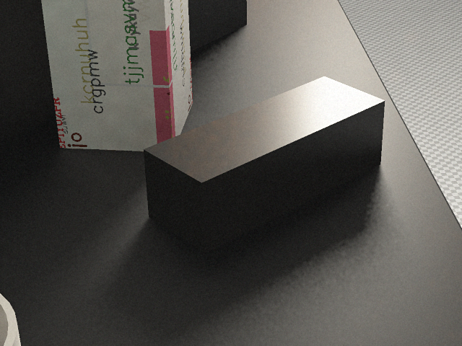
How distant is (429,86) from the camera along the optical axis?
2.452 m

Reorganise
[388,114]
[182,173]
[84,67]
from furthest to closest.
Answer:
[388,114], [84,67], [182,173]

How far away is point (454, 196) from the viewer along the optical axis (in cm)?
196.6

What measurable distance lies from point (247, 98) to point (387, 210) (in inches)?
6.69

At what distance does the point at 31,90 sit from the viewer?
0.616 m

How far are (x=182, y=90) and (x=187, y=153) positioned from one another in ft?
0.401

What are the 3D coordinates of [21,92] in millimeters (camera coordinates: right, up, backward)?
(-137, 53, -610)

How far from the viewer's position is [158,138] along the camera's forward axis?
1.921ft

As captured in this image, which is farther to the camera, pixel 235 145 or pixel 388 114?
pixel 388 114

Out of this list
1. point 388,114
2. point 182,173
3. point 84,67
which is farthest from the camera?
point 388,114

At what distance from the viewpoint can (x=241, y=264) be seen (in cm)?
48.3

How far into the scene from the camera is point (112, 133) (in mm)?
588

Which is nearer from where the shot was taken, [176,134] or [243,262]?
[243,262]

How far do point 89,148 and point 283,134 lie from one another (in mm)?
144

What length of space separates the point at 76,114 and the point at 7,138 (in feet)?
0.193

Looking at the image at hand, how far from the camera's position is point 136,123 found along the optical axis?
0.582m

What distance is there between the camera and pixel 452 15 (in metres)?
2.905

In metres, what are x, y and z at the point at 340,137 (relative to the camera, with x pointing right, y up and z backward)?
(0.063, 0.020, -0.535)

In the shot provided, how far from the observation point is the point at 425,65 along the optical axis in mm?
2572

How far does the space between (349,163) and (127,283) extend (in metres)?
0.158

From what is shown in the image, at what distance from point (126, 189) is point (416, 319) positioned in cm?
19.6

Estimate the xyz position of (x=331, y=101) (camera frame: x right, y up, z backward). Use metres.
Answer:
(0.059, 0.042, -0.551)
